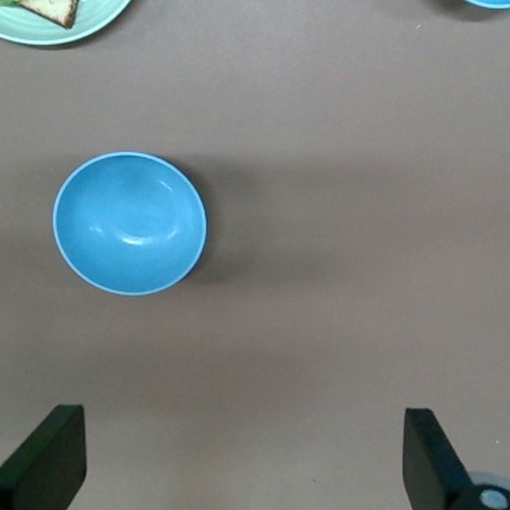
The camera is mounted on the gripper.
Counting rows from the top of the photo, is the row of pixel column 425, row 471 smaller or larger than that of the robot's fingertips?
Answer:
Larger
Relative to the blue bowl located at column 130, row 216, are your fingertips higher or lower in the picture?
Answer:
Lower
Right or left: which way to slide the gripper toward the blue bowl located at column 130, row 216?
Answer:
Left
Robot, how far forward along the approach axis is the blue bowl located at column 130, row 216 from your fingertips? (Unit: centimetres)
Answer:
36.6 centimetres
